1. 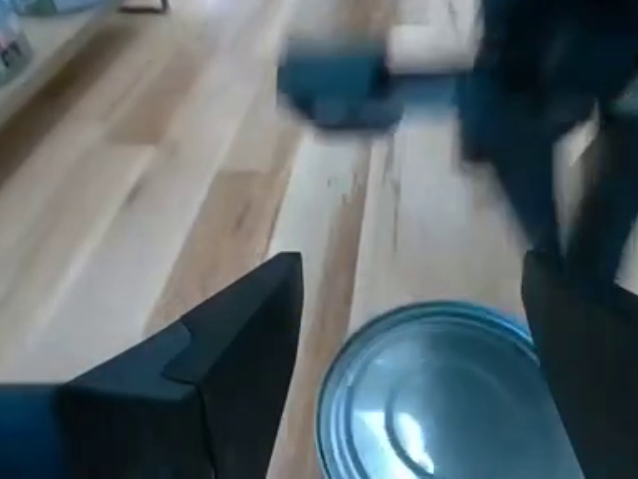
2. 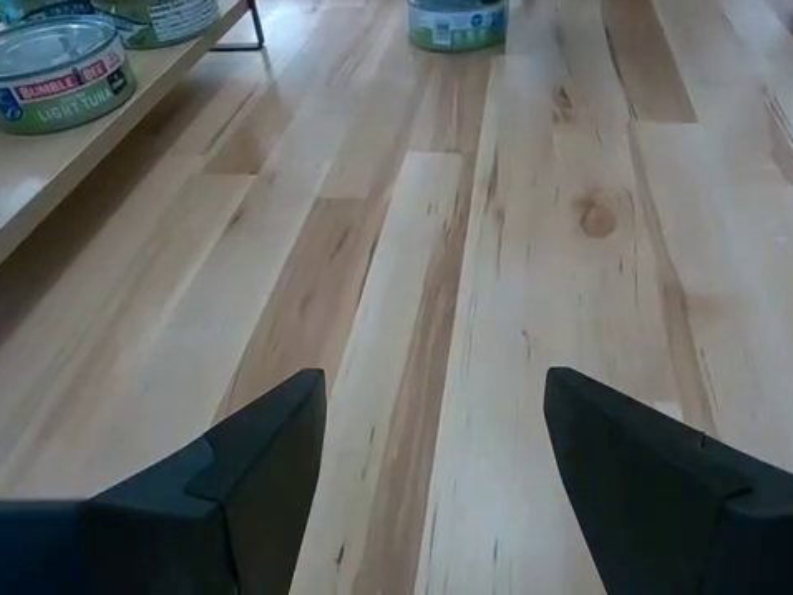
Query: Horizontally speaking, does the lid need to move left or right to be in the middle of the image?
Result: Right
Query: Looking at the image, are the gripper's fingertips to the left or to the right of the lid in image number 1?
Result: Left
